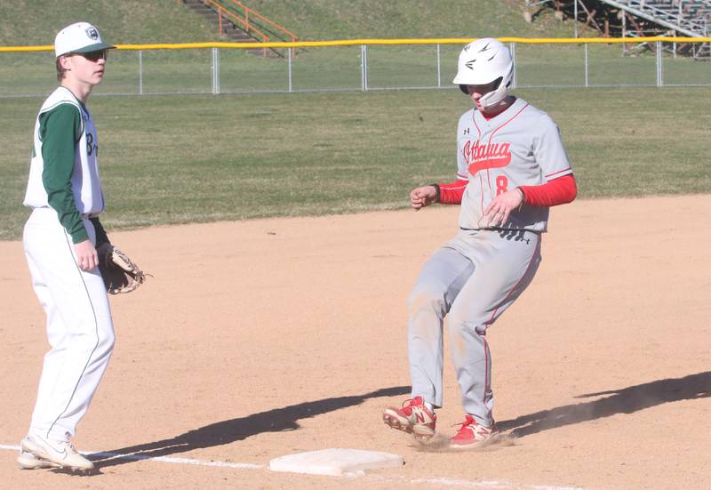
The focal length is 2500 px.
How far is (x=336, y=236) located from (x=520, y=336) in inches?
345

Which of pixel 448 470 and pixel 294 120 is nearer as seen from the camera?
pixel 448 470

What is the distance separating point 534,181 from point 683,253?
1166cm

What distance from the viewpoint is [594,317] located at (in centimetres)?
1803

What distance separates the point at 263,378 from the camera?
14836 millimetres

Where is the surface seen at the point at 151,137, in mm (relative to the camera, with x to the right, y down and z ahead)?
(-3757, -1981, 46031)

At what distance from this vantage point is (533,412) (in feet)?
43.3

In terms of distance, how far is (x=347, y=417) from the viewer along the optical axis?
12992 millimetres

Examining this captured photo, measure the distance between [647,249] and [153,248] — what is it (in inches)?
186

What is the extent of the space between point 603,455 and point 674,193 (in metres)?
20.4

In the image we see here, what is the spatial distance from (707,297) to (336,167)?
18.6 meters

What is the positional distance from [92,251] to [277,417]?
286 cm

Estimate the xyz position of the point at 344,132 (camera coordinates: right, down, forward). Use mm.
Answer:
(-211, -2131, 47562)

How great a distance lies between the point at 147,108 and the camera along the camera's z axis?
2215 inches

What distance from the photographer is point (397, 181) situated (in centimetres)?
3412

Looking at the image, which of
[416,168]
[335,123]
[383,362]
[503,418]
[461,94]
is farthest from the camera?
[461,94]

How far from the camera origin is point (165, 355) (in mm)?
15937

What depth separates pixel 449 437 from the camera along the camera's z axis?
1198 cm

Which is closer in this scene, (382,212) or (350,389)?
(350,389)

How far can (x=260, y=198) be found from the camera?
31172mm

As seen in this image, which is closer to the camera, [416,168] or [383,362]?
[383,362]

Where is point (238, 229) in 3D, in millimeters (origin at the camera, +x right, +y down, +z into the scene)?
(-1239, -160, 26500)

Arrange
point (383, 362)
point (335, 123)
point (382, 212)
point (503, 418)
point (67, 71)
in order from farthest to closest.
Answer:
point (335, 123), point (382, 212), point (383, 362), point (503, 418), point (67, 71)
